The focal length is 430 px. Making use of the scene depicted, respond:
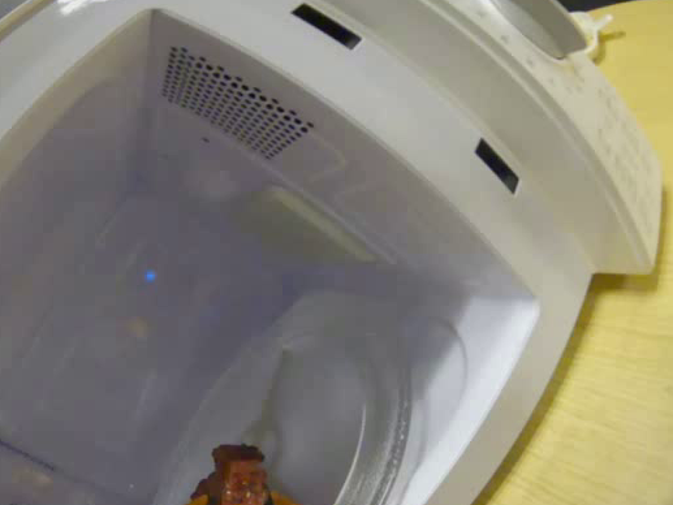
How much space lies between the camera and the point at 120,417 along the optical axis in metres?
0.33

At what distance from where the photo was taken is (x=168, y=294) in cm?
36.3

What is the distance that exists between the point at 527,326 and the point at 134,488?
0.40 m

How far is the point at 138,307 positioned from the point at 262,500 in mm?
295

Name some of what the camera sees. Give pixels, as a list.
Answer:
- glass turntable (357, 418)

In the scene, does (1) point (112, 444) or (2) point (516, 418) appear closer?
(2) point (516, 418)

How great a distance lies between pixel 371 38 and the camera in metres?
0.12

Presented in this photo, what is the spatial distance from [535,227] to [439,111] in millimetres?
64

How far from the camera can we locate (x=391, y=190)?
149 mm

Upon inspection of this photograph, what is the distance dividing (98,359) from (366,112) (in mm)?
349

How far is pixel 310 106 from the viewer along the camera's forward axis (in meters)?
0.12

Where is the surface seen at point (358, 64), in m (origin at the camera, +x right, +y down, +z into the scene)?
(0.011, -0.068, 0.121)

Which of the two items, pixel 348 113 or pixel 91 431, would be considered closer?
pixel 348 113

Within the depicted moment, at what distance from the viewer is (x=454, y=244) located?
0.16 metres

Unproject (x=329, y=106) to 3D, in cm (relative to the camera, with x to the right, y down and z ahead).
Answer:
(0.1, -5.0, 11.9)

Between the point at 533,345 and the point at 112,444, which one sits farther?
the point at 112,444

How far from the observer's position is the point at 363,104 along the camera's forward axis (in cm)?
12.2

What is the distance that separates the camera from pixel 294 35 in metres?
0.11
